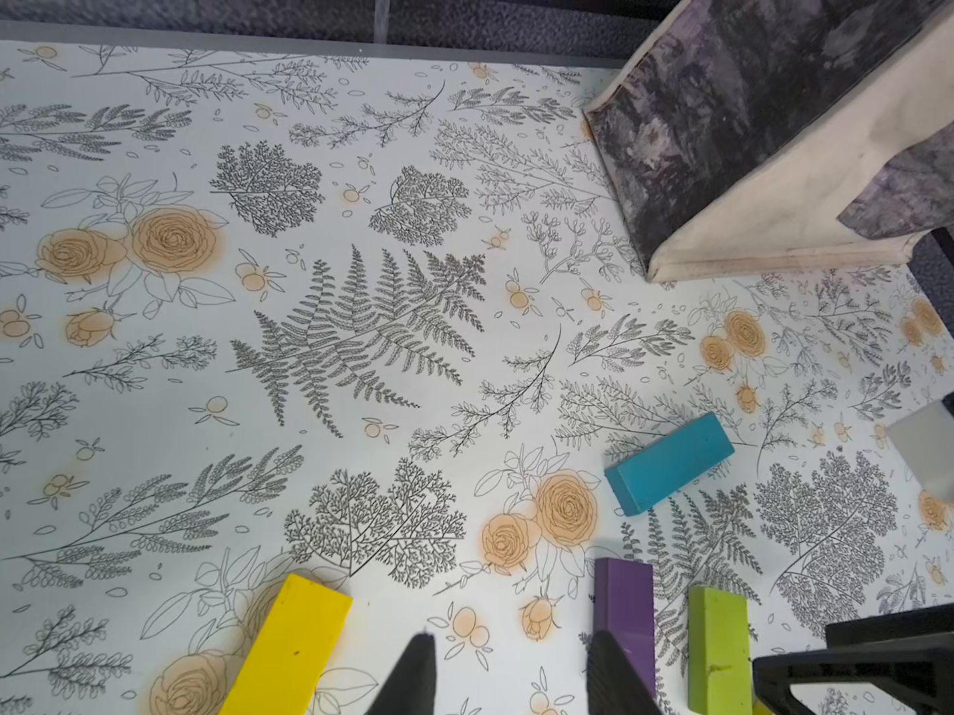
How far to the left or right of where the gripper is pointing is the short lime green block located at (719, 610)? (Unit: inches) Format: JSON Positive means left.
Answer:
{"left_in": -4.8}
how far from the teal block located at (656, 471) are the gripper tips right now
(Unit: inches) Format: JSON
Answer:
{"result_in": 7.8}
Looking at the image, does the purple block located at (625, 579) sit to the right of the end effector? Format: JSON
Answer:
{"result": true}
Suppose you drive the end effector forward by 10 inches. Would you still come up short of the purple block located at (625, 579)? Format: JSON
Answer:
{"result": false}
